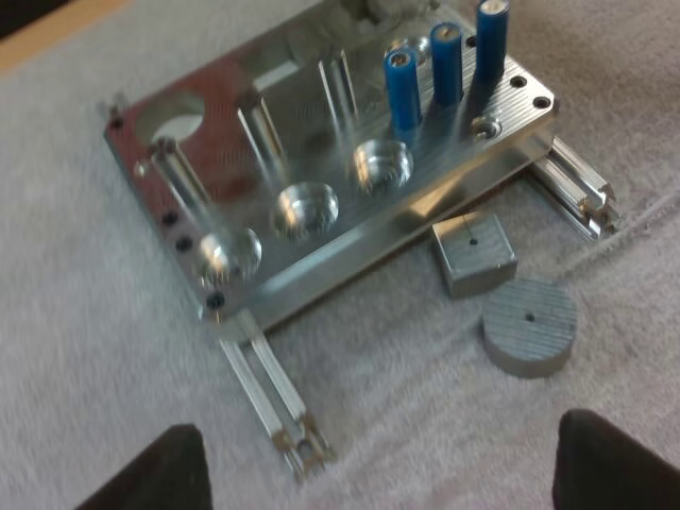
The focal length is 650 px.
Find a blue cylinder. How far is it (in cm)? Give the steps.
Position in the image: (444, 36)
Endpoints: (445, 22), (447, 105)
Apparent size = √((447 − 445)² + (105 − 22)²) = 83 px
Physical size ≈ 4.9 cm
Depth = focal length × physical size / apparent size = 650 × 4.9 / 83 = 38.4 cm
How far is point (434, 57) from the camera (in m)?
0.371
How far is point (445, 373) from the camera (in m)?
0.373
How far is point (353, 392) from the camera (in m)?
0.377
